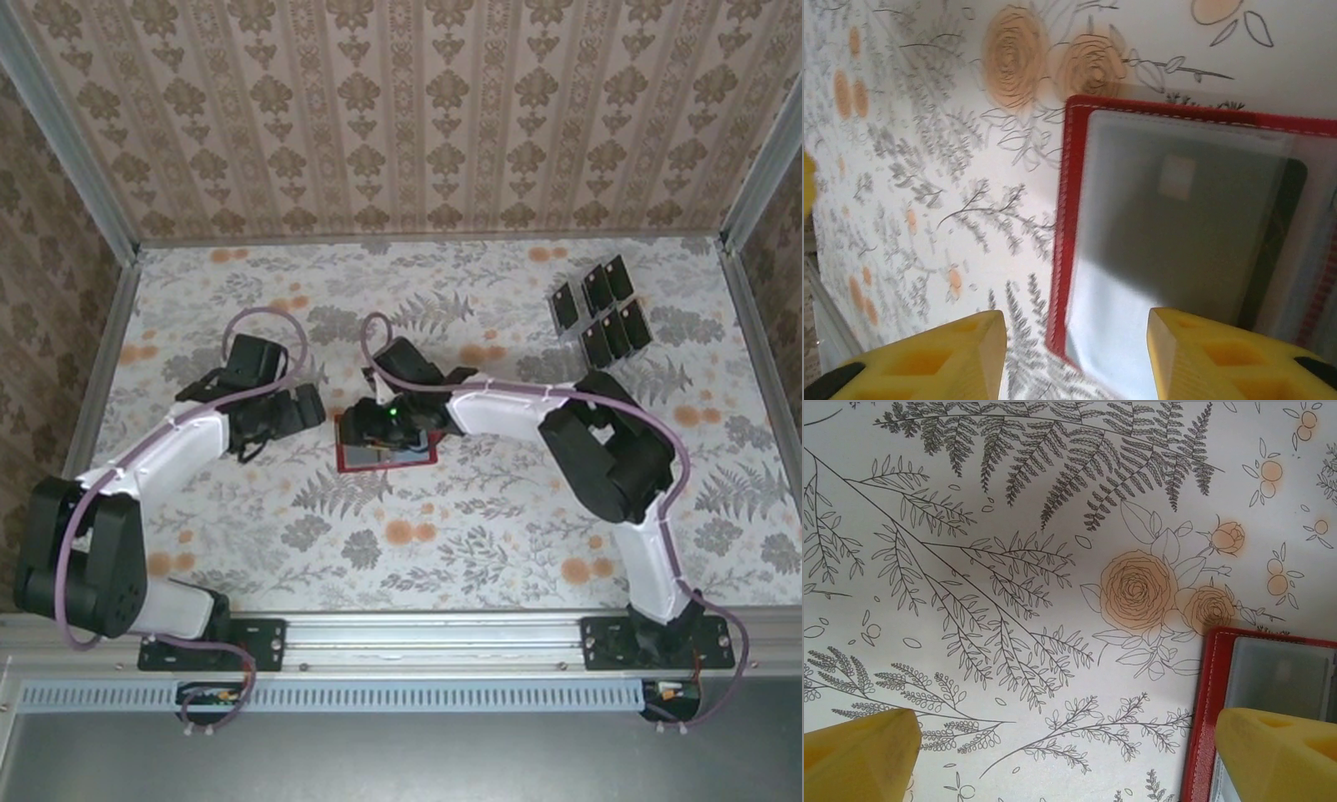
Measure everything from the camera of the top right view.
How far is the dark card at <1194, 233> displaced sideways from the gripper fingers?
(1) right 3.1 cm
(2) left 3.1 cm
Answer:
1
